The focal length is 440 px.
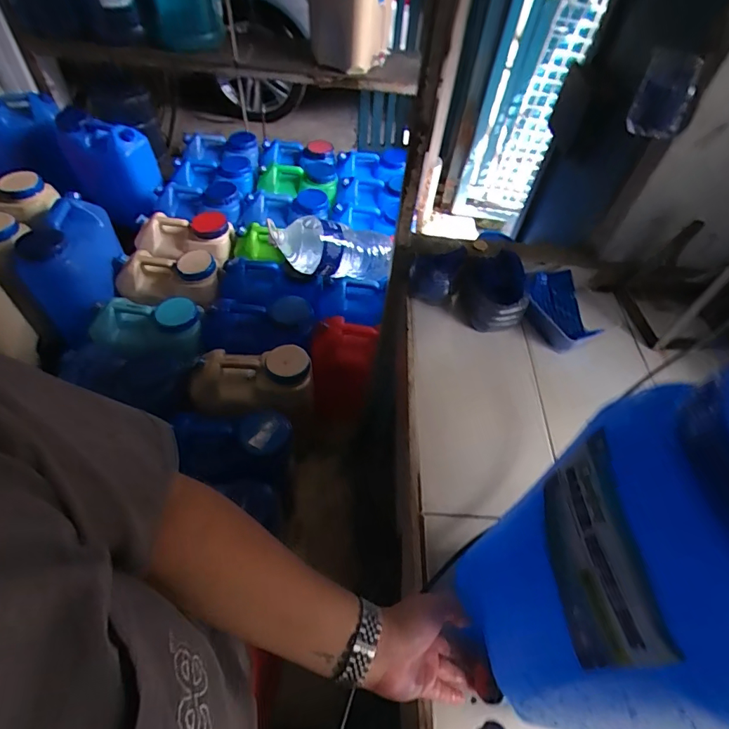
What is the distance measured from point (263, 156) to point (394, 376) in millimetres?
1360

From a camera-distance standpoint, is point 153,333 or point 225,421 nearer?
point 225,421

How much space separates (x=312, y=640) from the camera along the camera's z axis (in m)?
0.342

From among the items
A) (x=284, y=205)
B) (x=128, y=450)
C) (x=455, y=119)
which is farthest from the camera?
(x=455, y=119)

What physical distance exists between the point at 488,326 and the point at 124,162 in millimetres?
1574

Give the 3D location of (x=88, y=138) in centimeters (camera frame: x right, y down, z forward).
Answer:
(-102.8, -84.2, 163.0)

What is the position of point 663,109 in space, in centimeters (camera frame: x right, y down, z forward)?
(40.9, -34.9, 59.8)

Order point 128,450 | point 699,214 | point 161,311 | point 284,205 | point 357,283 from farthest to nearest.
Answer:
point 284,205, point 357,283, point 161,311, point 699,214, point 128,450

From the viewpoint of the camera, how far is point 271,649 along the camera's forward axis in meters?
0.345

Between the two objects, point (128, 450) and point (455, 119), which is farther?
point (455, 119)

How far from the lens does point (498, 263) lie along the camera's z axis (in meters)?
0.738

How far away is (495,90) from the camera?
6.054 ft

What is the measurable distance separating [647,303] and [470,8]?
1.422 meters

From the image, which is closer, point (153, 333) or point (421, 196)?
point (153, 333)

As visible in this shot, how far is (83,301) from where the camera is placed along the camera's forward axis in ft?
4.138

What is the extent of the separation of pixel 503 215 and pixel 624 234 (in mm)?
1677

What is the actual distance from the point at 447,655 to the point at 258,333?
103.0 centimetres

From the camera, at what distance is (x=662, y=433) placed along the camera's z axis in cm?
21.4

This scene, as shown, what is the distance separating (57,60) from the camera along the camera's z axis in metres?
2.010

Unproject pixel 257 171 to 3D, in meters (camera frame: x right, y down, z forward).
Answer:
(-0.462, -0.831, 1.884)

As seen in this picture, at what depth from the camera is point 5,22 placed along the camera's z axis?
6.069ft

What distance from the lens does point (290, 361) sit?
1.195m

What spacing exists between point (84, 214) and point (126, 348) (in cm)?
44.6
